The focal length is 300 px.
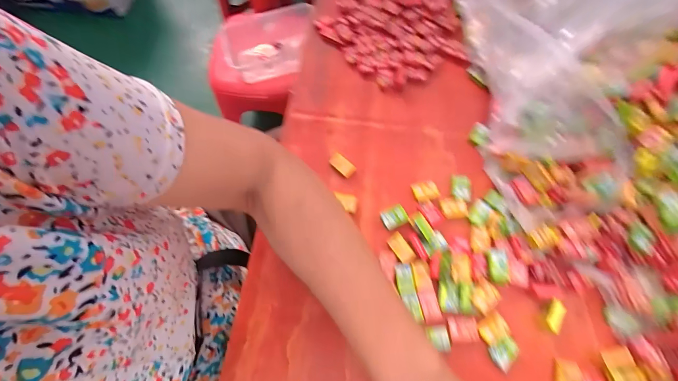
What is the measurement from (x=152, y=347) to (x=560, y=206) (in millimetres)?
379

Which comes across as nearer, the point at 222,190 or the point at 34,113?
the point at 34,113

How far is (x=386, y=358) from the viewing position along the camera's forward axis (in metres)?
0.223

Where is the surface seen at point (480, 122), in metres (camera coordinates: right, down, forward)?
(0.164, -0.078, 0.346)

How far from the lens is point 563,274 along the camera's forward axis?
0.281 metres

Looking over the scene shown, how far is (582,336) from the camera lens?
0.272 m

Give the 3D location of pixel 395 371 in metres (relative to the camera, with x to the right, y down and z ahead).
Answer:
(0.041, 0.133, 0.219)

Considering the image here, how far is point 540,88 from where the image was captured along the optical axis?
0.295m

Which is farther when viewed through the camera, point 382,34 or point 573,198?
point 382,34

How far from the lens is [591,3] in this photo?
11.38 inches

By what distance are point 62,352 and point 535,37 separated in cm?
44.0

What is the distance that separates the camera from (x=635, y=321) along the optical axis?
26.6cm

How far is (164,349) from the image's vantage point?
0.757 feet

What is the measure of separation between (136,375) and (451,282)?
268 millimetres

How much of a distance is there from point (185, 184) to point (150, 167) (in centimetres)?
4.8

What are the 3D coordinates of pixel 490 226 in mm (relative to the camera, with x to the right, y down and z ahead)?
(157, 38, 309)

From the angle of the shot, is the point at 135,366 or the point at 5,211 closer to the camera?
the point at 5,211

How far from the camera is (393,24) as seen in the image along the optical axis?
1.321 feet

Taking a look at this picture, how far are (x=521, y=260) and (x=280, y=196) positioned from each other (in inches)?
9.49

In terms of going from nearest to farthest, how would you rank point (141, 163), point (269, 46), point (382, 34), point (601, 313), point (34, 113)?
point (34, 113) → point (141, 163) → point (601, 313) → point (382, 34) → point (269, 46)

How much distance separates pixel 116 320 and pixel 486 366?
11.53 inches

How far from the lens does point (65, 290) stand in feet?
0.506

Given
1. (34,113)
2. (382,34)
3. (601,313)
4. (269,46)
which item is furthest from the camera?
(269,46)
